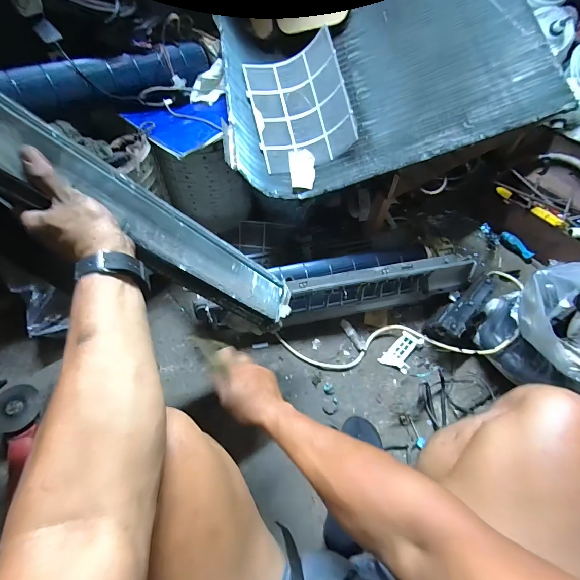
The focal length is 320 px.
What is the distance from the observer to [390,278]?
0.797m

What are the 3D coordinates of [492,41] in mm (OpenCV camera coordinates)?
(413, -508, 667)

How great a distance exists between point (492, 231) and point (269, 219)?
741 mm

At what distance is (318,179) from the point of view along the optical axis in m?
0.749

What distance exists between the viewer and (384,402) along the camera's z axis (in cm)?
81.3

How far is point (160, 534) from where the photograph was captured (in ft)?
0.872

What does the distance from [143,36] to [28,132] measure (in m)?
0.503

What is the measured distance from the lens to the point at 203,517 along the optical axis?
291 mm

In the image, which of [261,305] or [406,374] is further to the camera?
[406,374]

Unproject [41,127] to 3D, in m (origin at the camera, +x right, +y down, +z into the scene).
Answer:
(-0.274, -0.179, 0.345)

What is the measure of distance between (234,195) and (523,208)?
884 mm

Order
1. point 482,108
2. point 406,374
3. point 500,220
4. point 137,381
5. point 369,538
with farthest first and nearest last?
point 500,220 → point 406,374 → point 482,108 → point 369,538 → point 137,381

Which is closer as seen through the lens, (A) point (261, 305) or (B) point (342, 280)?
(A) point (261, 305)

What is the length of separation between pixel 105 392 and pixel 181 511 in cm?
13.1

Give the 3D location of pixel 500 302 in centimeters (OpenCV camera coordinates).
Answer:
(55.5, 3.3, 84.9)

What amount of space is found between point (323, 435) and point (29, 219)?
15.83 inches

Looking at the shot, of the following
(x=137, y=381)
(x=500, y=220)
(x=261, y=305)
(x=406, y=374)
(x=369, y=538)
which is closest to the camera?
(x=137, y=381)

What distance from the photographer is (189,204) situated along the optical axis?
0.882 metres

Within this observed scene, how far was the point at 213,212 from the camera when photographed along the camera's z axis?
36.67 inches

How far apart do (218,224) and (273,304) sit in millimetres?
499

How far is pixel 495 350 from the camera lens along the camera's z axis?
0.748 m

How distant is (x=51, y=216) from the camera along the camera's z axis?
1.040 feet

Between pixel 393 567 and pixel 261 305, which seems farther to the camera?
pixel 261 305
